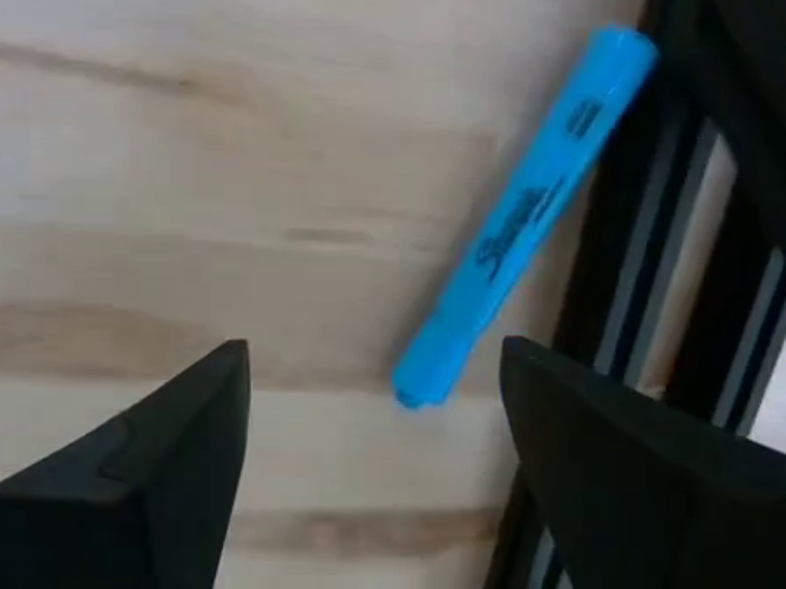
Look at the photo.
[request] To aim straight at the blue marker, how far up or down in the end effector's frame should the gripper travel?
[reply] Up by 0.6 in
[request] Tell me whether the jaws would still fall short of the blue marker once pushed 3 in along their axis.
[A] No
[B] Yes
[reply] A
[request] By how much, and which way, is the blue marker off to the side of the gripper?
[A] left by 1.7 in
[B] right by 1.7 in
[reply] B
